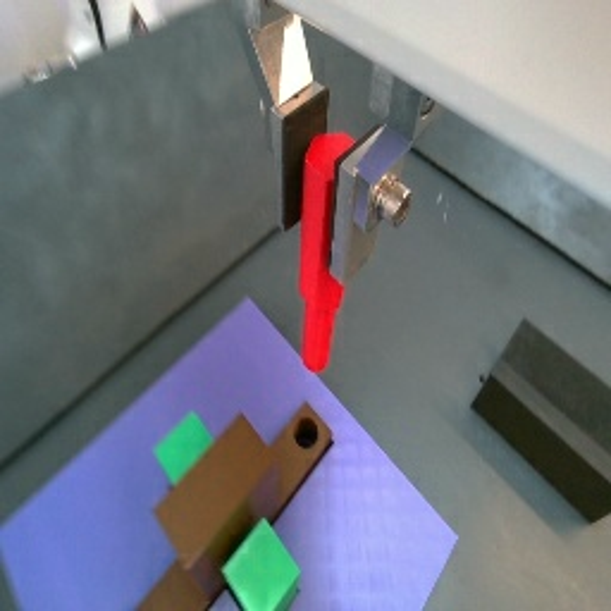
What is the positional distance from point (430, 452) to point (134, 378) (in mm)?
294

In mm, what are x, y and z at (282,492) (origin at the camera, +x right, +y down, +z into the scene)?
(-11, 99, 265)

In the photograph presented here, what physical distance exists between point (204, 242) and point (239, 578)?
0.289m

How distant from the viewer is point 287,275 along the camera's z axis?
1.467 ft

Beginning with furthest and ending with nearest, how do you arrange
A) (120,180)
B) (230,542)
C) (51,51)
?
1. (51,51)
2. (120,180)
3. (230,542)

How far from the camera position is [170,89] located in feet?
1.297

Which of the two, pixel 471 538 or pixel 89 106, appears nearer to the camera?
pixel 471 538

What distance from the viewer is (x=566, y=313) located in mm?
436

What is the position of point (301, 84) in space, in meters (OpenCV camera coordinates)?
(0.001, -0.057, 0.127)

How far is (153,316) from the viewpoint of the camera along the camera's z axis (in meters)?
0.396

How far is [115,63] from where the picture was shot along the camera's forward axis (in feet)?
1.195

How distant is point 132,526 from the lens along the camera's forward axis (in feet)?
0.852

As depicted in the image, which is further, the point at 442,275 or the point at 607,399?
the point at 442,275

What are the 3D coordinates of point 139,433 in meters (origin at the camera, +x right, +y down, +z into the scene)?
(-0.125, 0.074, 0.292)

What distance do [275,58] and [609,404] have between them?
0.397 meters

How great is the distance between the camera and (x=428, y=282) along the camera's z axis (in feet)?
1.475

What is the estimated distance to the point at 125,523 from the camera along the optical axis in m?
0.260

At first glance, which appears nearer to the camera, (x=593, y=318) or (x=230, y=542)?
(x=230, y=542)

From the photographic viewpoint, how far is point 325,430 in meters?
0.288

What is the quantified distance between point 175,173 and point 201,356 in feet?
0.550

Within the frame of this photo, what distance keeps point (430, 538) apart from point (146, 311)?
308 mm

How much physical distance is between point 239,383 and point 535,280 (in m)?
0.379

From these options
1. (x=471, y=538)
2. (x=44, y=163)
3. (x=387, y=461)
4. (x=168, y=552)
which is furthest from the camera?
(x=44, y=163)
